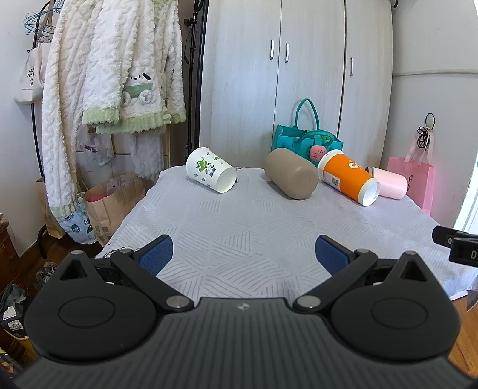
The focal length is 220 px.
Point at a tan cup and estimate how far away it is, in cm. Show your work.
Location: (291, 174)
Edges: (280, 189), (301, 157)
Span in pixels = √((301 − 280)² + (189 − 157)²) = 38 px
Physical span ≈ 7.0 cm
Depth = focal length × physical span / span in pixels = 220 × 7.0 / 38 = 40.5 cm
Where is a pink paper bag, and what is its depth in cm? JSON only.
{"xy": [413, 179], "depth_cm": 78.0}
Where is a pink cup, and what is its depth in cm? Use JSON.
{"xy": [390, 182], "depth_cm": 42.5}
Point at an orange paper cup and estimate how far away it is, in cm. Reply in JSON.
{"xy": [348, 178], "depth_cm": 40.9}
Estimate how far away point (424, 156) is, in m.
0.752
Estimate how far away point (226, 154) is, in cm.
103.0
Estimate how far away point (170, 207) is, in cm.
33.5
